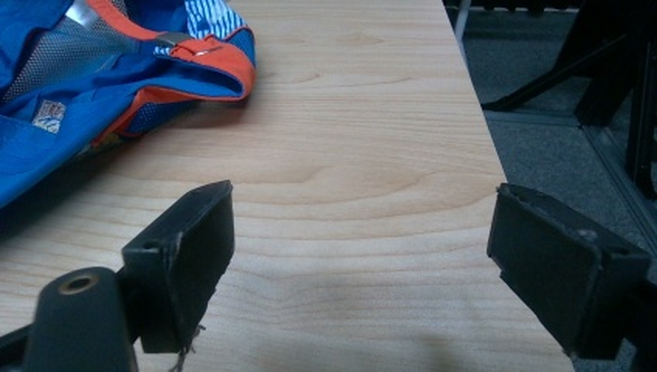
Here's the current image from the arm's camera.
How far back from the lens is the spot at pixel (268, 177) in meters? 0.173 meters
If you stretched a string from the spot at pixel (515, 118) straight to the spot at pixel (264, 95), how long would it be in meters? 1.187 meters
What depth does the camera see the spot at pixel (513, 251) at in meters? 0.083 meters
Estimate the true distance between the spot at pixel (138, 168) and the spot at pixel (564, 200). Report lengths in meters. 1.071 meters
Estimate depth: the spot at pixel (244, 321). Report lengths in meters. 0.122 meters
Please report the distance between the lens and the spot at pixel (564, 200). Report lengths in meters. 0.931 meters
